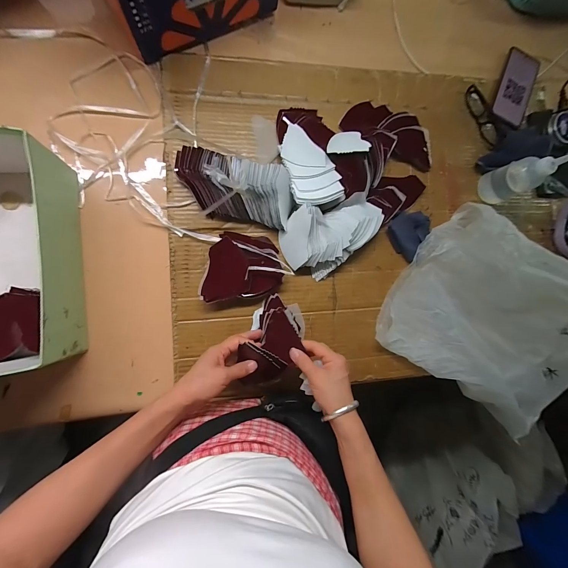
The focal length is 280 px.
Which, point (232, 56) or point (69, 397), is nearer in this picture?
point (69, 397)

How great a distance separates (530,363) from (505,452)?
85.1cm

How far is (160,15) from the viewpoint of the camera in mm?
420

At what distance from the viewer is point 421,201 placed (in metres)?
0.57

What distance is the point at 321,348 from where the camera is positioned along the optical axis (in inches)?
16.92

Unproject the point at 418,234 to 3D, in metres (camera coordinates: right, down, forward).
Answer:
(0.264, -0.097, 0.553)

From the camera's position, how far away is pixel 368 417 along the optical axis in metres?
1.29

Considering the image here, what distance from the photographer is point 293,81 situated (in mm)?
527

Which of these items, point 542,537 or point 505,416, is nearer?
point 505,416

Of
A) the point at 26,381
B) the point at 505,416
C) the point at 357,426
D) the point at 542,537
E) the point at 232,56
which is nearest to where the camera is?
the point at 357,426

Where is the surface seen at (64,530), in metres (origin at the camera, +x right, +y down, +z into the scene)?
(-0.220, 0.246, 0.282)

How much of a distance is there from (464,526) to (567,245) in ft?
3.55

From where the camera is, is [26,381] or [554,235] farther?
[554,235]

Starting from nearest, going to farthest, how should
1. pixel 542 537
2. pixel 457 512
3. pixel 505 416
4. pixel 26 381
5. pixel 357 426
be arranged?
pixel 357 426 < pixel 26 381 < pixel 505 416 < pixel 457 512 < pixel 542 537

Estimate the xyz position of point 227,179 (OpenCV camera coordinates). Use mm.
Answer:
(-82, -152, 412)

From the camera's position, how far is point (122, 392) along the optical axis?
0.45m

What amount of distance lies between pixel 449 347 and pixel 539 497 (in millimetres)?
1283

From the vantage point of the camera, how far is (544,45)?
0.62 meters

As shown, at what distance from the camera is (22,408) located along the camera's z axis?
0.43 m

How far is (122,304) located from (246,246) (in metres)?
0.23

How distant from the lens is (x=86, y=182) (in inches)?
18.12

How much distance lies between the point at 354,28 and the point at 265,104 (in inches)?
9.96

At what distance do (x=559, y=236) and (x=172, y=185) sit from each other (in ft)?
2.62
